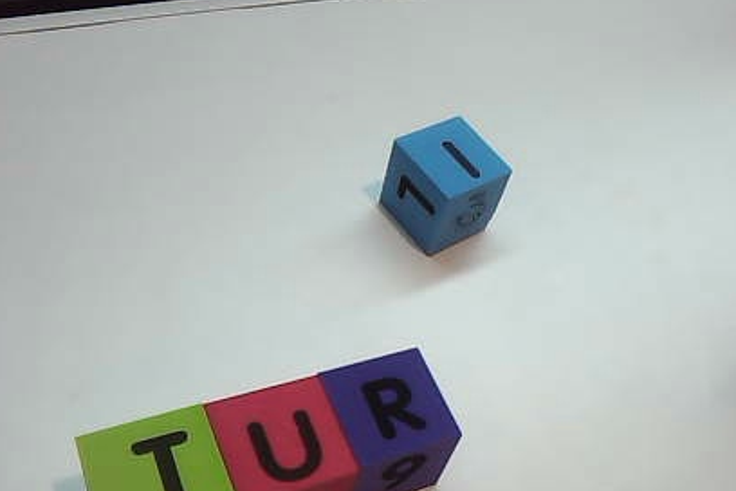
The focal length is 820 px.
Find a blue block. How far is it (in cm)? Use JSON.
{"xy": [446, 179], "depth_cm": 46.1}
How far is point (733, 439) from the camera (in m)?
0.472
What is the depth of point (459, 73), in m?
0.599
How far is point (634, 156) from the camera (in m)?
0.597
